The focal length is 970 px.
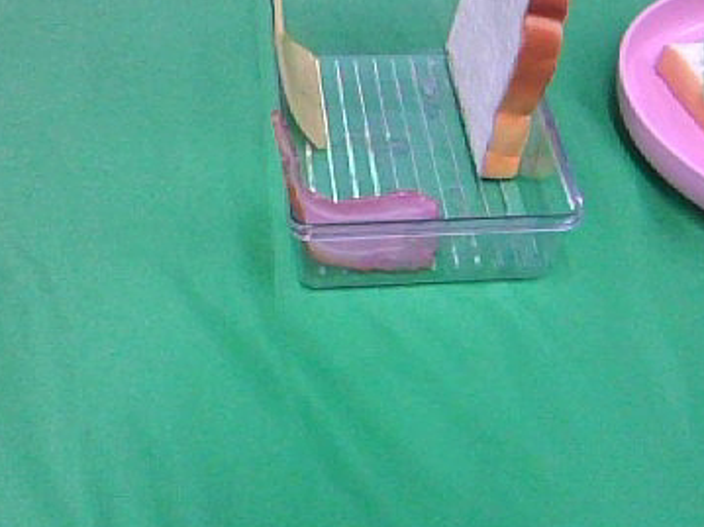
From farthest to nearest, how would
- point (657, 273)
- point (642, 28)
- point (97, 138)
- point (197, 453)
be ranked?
1. point (642, 28)
2. point (97, 138)
3. point (657, 273)
4. point (197, 453)

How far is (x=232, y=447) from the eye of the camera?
0.398m

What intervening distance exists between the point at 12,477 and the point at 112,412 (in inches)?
1.82

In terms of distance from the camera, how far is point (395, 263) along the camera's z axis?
1.453 feet

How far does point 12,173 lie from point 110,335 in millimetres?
117

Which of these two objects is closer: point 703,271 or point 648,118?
point 703,271

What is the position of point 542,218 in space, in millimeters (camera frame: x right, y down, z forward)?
(83, -20, 426)

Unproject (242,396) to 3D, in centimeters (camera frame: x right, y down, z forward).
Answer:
(-4.7, 5.7, 41.4)

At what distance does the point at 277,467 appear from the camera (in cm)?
39.3

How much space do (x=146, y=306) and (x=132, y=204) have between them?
2.56 inches

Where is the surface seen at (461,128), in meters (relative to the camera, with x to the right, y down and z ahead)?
(0.060, -0.074, 0.534)

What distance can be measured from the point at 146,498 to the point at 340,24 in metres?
0.304

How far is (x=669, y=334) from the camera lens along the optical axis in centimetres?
45.1

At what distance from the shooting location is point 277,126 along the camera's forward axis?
43.0cm

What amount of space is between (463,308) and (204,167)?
15.5cm

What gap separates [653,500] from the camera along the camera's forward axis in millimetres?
395

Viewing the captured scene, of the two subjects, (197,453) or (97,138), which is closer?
(197,453)

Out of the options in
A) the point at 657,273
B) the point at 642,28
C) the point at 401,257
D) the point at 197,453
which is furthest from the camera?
the point at 642,28

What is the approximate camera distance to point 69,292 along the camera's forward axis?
0.444m

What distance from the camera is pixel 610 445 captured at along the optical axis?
410mm

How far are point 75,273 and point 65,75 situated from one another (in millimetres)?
144

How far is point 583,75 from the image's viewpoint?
56.9 cm

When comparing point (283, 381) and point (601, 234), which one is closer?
point (283, 381)
